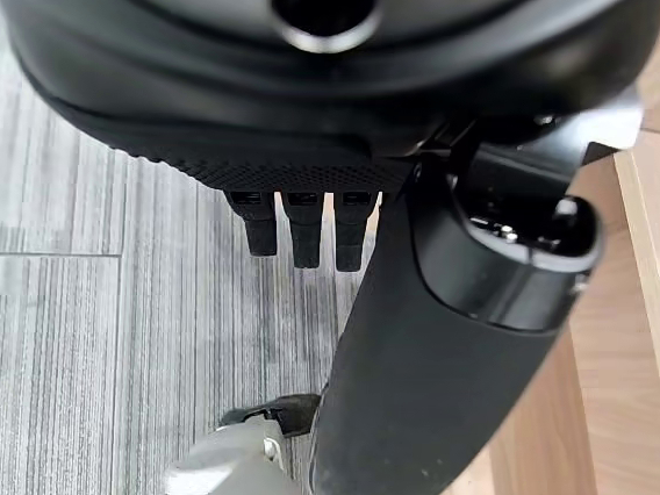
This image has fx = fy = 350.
The surface at [7, 428] and the surface at [41, 439] sit about 50 millimetres from each other.
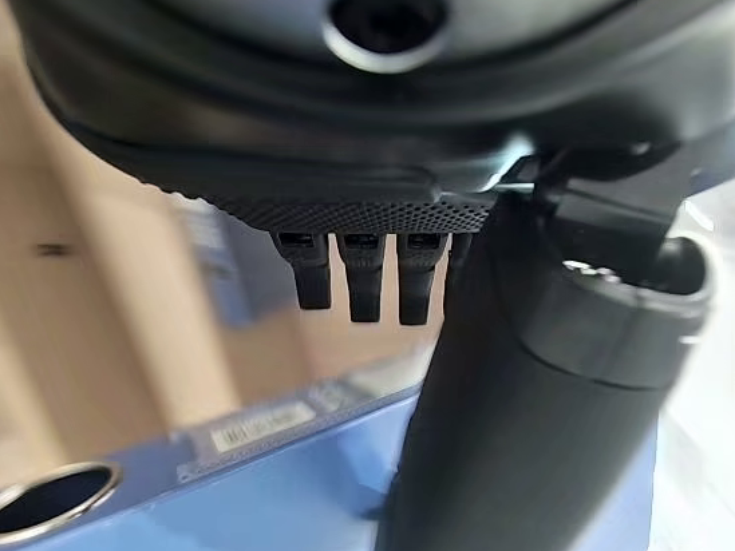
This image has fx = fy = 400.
The surface at [356, 111] and the surface at [644, 419] sit about 64 millimetres from each other.
